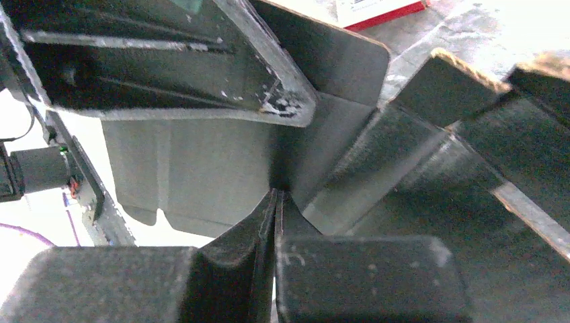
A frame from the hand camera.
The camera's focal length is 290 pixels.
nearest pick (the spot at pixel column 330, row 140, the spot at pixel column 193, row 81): the spot at pixel column 193, row 81
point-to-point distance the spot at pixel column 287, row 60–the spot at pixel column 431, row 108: 4.9 centimeters
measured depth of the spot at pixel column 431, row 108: 9.4 centimeters
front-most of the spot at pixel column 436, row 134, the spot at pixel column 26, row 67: the spot at pixel column 26, row 67
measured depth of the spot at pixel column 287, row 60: 8.7 centimeters
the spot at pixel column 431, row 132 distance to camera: 10.2 centimeters
